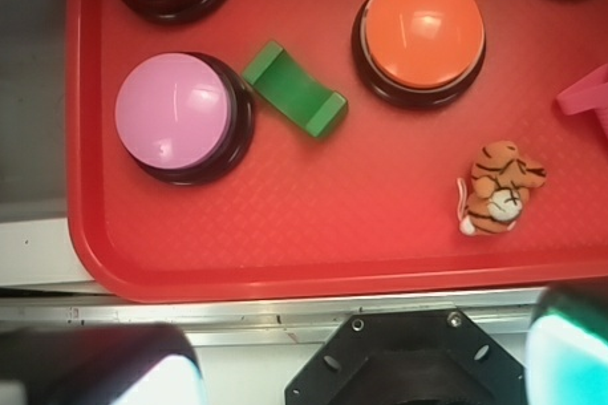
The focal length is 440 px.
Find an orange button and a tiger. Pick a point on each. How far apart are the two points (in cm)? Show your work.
Orange button: pixel (422, 31), depth ≈ 25.9 cm
Tiger: pixel (503, 189), depth ≈ 26.2 cm
Offset in the image plane ≈ 10.6 cm
Depth offset = 26.2 − 25.9 = 0.3 cm
Straight-line distance = √(offset in the image plane² + depth offset²) = √(10.6² + 0.3²) = 10.6 cm
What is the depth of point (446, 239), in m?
0.29
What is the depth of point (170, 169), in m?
0.26
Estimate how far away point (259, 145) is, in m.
0.29
